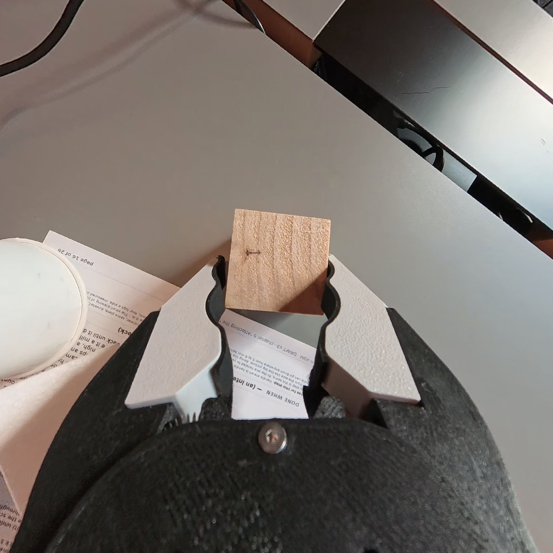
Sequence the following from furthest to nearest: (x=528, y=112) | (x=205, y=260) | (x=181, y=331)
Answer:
(x=528, y=112) > (x=205, y=260) > (x=181, y=331)

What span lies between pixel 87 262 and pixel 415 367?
19.3 centimetres

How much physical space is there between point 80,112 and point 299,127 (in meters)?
0.15

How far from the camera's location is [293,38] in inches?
7.23

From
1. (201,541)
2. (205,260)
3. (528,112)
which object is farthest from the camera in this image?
(528,112)

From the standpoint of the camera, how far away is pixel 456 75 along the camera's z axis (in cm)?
19.0

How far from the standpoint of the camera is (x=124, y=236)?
0.16 meters

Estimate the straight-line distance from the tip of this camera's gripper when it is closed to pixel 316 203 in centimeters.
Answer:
5.6

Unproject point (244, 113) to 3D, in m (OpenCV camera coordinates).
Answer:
(-0.023, -0.121, 0.172)

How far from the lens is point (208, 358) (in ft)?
0.24

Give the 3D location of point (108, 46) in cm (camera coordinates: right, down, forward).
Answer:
(-11.9, -16.3, 16.4)

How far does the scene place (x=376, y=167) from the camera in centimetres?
17.9

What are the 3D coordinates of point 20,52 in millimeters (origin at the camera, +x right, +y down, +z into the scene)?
(-174, -153, 158)

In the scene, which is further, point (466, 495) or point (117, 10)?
point (117, 10)

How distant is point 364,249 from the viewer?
0.17 meters

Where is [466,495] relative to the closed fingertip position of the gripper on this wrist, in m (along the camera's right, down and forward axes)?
(0.038, 0.056, -0.108)

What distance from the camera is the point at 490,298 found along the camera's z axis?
18.3 cm

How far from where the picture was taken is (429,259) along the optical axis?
180mm

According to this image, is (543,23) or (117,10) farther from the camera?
(543,23)

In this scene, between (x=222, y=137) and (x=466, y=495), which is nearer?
(x=466, y=495)

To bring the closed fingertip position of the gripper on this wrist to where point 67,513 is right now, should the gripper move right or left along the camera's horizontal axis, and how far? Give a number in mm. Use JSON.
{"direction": "left", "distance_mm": 37}

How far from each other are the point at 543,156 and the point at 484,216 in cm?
7.7

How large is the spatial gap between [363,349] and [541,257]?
22.3 centimetres

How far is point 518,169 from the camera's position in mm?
191

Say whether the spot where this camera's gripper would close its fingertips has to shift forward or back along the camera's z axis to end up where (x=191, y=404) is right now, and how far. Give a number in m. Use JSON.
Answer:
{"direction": "back", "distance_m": 0.088}

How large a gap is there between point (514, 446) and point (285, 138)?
0.29 m

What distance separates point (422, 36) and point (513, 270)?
0.20 meters
